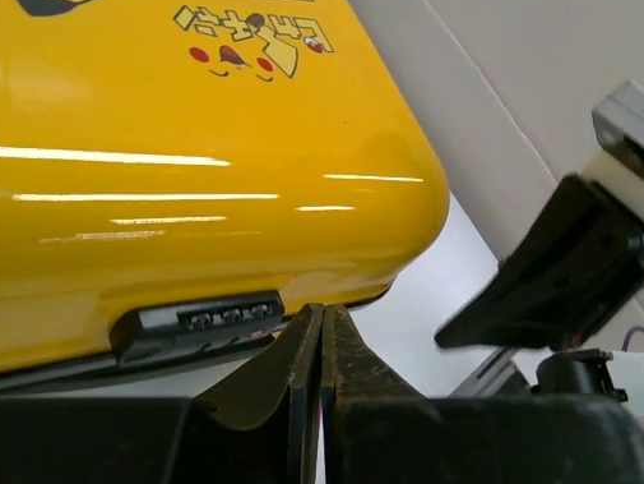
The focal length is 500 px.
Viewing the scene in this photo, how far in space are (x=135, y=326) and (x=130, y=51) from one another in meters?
0.119

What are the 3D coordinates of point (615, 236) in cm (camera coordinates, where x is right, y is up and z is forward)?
(16.3, 0.3, 26.9)

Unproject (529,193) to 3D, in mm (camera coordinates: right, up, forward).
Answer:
(352, 82, 832)

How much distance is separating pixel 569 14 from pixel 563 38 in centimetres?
3.4

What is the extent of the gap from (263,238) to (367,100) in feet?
0.469

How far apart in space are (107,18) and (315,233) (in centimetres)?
13.5

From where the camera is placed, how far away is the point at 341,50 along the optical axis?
345 mm

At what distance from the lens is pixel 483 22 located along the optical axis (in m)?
0.829

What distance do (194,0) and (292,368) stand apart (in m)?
0.243

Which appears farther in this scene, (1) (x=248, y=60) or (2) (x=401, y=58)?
(2) (x=401, y=58)

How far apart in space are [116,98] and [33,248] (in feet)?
0.229

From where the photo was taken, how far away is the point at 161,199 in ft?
0.660

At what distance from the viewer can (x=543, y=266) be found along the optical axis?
0.293m

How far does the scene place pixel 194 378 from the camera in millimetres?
394

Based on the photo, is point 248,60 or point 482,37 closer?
point 248,60

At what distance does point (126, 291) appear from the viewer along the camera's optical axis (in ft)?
0.681

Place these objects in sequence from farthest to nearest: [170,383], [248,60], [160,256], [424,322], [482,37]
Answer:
[482,37]
[424,322]
[170,383]
[248,60]
[160,256]

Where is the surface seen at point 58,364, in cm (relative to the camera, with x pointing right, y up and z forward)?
(-11.9, -5.5, 22.6)

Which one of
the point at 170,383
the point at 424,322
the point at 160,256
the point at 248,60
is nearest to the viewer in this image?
the point at 160,256

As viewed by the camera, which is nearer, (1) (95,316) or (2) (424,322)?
(1) (95,316)

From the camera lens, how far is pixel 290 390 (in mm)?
85

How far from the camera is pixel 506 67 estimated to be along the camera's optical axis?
2.682ft

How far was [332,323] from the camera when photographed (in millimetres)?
122
